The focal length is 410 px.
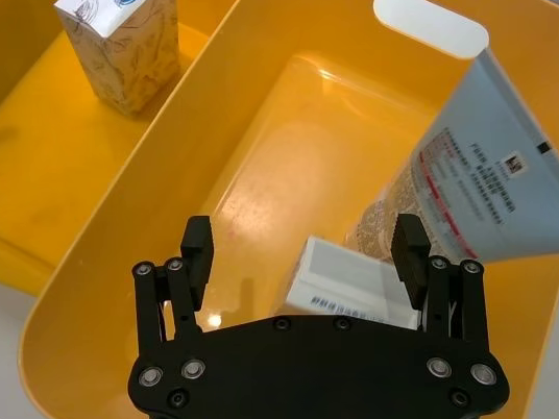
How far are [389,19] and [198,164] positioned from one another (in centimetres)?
27.2

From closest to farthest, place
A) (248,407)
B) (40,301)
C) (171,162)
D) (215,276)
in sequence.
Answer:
1. (248,407)
2. (40,301)
3. (171,162)
4. (215,276)

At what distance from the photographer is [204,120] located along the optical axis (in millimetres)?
233

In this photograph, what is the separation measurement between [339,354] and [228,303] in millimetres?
177

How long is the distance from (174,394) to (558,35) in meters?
0.28

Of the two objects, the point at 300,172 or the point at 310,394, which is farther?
the point at 300,172

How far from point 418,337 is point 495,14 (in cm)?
22.0

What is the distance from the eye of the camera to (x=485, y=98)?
0.497 feet

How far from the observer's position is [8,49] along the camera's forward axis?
0.29 m

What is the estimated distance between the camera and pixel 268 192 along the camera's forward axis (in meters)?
0.30

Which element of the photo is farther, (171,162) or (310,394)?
(171,162)

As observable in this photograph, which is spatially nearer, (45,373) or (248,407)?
(248,407)

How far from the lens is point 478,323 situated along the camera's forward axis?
14.0 cm

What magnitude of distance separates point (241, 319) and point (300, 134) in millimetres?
145

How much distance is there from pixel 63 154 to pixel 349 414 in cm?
28.2

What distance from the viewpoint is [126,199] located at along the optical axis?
0.18 m

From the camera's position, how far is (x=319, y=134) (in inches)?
12.63

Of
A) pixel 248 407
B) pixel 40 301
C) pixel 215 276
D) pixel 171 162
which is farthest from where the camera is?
pixel 215 276

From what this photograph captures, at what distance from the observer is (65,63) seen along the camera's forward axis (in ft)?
1.05

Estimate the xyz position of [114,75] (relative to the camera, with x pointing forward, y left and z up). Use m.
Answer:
(0.253, 0.103, 0.083)

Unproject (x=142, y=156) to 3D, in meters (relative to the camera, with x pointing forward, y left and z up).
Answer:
(0.183, 0.061, 0.024)

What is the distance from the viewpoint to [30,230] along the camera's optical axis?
0.922 feet

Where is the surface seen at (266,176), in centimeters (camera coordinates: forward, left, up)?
(30.7, 1.0, 2.5)
